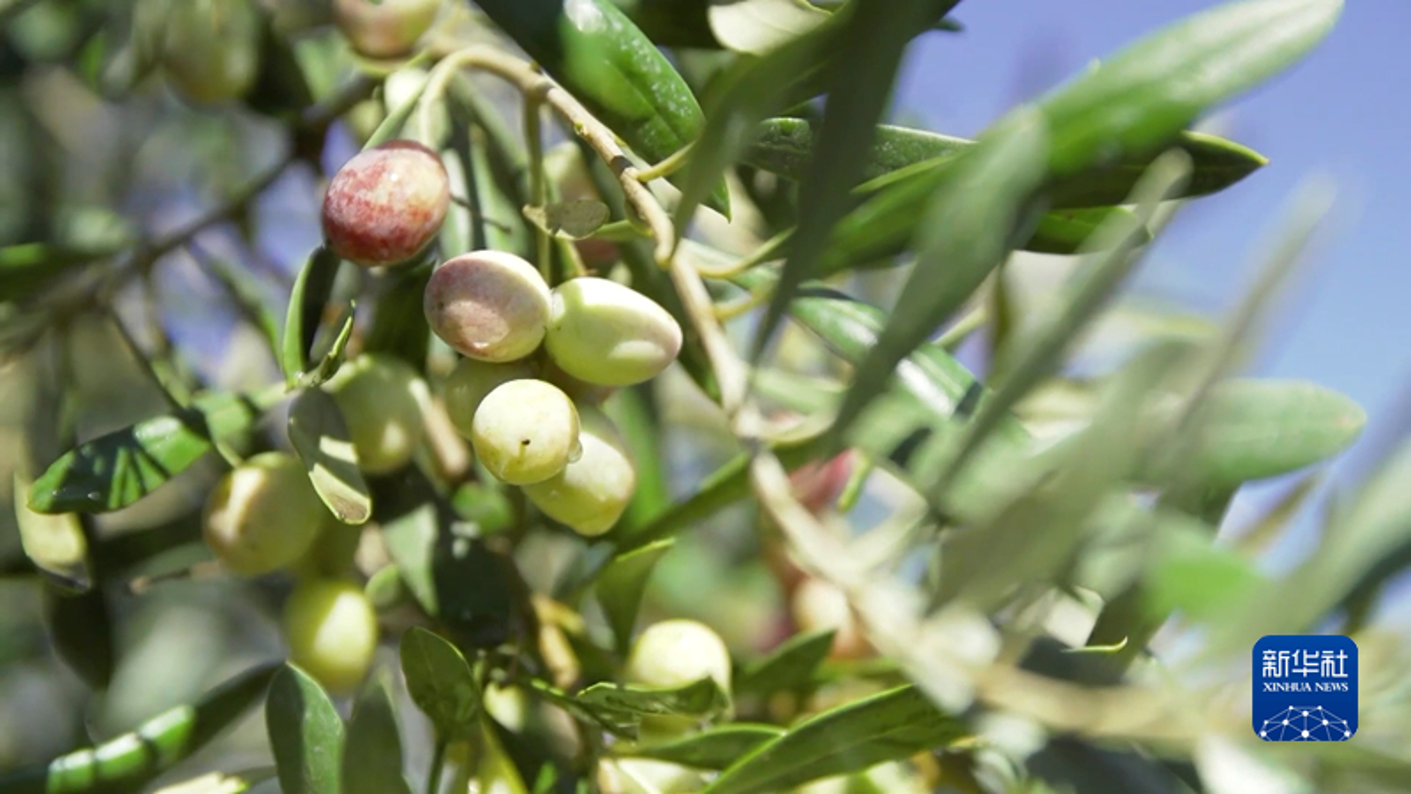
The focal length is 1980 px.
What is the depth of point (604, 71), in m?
0.285
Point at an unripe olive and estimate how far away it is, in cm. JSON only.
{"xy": [609, 332], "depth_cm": 28.0}
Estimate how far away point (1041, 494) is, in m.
0.216
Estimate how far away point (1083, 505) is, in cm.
21.1
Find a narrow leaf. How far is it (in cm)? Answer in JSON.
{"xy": [328, 456], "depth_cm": 29.2}
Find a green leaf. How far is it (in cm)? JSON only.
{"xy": [937, 147], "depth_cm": 28.7}
